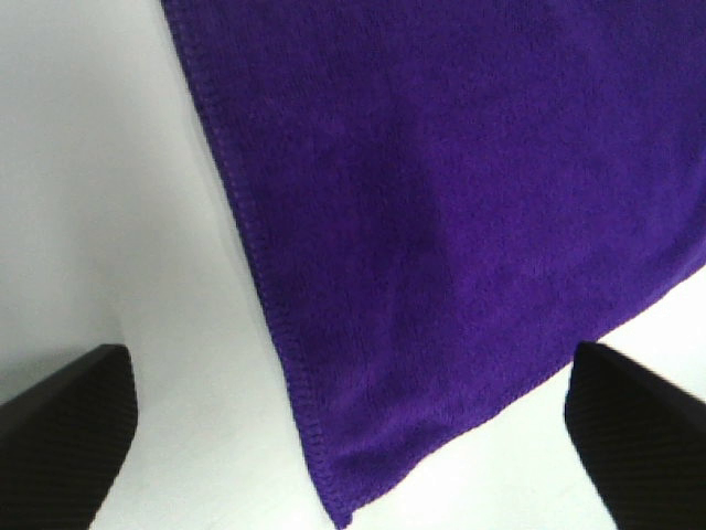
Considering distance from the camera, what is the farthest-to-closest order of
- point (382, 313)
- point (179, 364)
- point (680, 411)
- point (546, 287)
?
point (546, 287)
point (382, 313)
point (179, 364)
point (680, 411)

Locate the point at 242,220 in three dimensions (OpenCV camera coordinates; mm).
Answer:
(-26, -5, 129)

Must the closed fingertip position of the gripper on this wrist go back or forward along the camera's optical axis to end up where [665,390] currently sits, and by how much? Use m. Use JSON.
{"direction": "back", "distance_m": 0.025}

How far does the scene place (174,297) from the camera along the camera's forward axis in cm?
12.4

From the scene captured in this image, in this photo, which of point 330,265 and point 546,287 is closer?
point 330,265

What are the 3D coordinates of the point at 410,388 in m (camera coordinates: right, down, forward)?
(0.018, 0.043, 0.159)

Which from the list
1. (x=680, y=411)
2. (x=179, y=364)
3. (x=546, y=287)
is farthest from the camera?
(x=546, y=287)

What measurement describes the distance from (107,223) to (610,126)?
167mm

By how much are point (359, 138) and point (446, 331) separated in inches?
2.52

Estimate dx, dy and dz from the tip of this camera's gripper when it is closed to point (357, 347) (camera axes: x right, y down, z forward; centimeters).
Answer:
(0.2, -0.3, 2.8)

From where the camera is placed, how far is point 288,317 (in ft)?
0.451

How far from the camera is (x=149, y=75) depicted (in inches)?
4.62

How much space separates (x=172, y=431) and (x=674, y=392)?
10.4 centimetres

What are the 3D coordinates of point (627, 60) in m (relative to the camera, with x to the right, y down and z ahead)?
(0.098, -0.064, 0.195)

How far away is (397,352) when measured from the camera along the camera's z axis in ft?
0.511

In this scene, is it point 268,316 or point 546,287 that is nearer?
point 268,316

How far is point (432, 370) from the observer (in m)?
0.163

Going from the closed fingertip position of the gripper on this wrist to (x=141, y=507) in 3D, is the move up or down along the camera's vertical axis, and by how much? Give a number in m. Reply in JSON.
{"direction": "down", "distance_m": 0.029}

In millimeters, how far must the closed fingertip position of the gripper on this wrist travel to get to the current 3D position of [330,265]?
33

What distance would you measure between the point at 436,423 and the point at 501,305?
42 mm

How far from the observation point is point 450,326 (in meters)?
0.165

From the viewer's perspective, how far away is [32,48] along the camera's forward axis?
0.106 meters

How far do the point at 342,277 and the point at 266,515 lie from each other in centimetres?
6.4

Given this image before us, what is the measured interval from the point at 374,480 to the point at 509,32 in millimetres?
137

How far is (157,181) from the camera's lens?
0.120 metres

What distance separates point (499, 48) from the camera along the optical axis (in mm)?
164

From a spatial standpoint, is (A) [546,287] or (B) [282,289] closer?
(B) [282,289]
